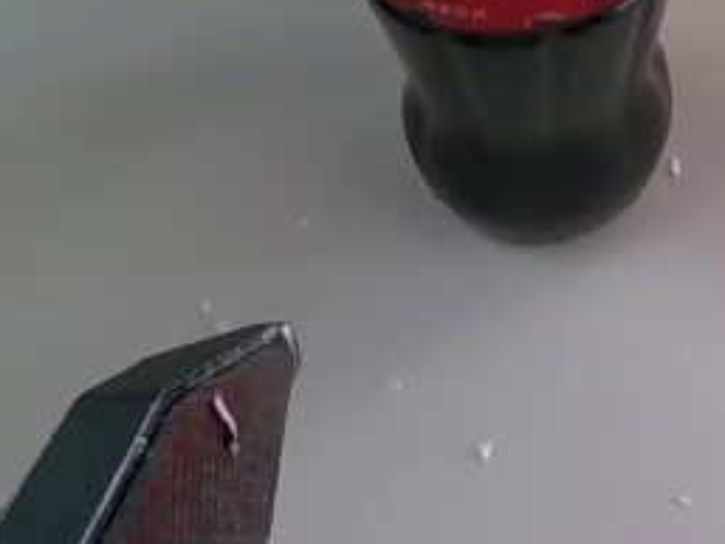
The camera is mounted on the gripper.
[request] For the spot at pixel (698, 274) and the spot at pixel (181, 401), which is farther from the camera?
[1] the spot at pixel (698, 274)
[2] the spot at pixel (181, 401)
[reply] [1] the spot at pixel (698, 274)
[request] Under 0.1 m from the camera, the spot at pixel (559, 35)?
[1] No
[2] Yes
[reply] [1] No
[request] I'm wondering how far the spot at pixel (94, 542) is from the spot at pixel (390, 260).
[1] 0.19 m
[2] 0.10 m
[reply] [1] 0.19 m
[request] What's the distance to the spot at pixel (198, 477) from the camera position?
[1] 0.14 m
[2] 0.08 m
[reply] [2] 0.08 m
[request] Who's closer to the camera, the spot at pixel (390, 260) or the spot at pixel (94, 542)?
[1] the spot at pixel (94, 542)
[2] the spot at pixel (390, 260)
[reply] [1] the spot at pixel (94, 542)
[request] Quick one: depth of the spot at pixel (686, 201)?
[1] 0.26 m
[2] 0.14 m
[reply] [1] 0.26 m
